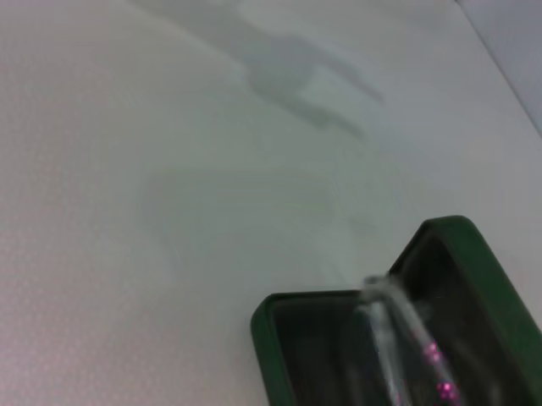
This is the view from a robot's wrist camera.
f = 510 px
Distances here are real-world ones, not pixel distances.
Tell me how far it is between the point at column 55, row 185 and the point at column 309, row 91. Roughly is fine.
around 20 cm
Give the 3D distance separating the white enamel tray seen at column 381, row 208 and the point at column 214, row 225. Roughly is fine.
white enamel tray not visible
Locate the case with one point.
column 279, row 339
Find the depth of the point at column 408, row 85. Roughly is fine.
around 44 cm
